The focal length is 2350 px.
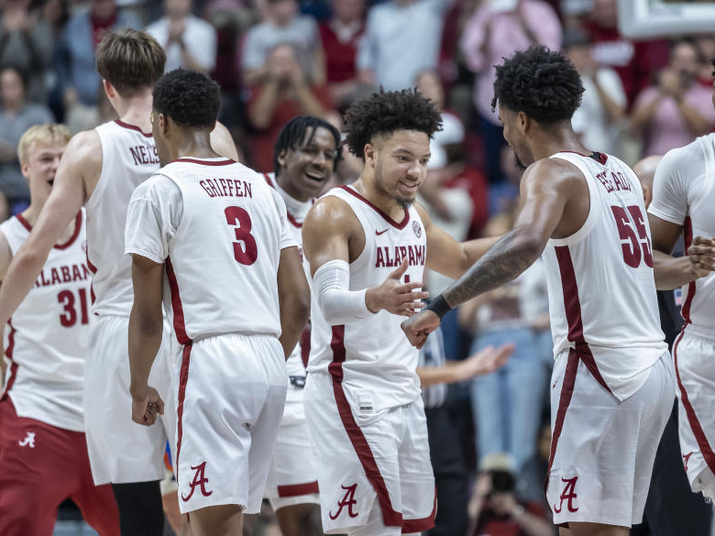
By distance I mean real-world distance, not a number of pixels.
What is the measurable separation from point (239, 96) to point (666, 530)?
14256 millimetres

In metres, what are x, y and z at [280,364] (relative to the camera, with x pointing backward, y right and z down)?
(-10.33, -0.34, 0.42)

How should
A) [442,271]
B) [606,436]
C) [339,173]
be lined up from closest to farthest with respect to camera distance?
[606,436] → [442,271] → [339,173]

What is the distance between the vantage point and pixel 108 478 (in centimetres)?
1142

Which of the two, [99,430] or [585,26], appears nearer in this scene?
[99,430]

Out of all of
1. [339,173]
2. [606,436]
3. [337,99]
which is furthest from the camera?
[337,99]

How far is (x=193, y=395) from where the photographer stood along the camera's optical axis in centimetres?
995

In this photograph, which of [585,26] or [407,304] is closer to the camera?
[407,304]

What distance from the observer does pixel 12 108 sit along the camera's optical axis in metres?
25.1

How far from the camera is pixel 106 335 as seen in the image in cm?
1146

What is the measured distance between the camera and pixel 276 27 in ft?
86.0

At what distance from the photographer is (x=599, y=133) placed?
2483cm

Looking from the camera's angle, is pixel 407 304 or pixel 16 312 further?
pixel 16 312

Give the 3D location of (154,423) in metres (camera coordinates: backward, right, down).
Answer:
(-11.26, -0.97, 0.75)

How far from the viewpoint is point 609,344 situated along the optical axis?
9.84m

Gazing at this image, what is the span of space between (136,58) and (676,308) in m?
3.93

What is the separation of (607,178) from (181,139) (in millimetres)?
1948

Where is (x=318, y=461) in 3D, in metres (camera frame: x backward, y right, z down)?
(-11.21, -0.19, 0.92)

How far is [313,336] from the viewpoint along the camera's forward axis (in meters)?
11.8

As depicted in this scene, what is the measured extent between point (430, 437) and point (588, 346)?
6848 millimetres

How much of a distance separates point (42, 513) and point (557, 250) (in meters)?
3.56

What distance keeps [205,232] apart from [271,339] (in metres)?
0.60

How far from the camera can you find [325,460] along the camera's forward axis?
36.4 ft
